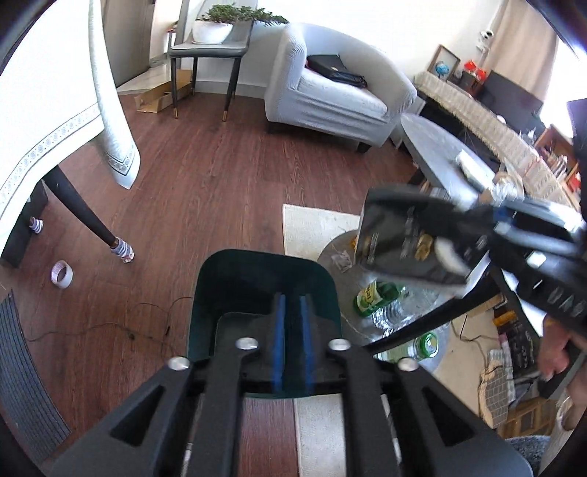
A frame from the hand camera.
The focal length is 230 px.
depth of the spot at pixel column 111, row 200 (inches): 25.0
less depth (the spot at pixel column 197, row 238 vs the spot at pixel column 404, row 110): spot at pixel column 197, row 238
nearest pick (the spot at pixel column 376, row 221, the spot at pixel column 461, row 133): spot at pixel column 376, row 221
the spot at pixel column 182, row 182 camera depth (inches): 30.2
camera range to the spot at pixel column 99, row 202 (inches): 24.2
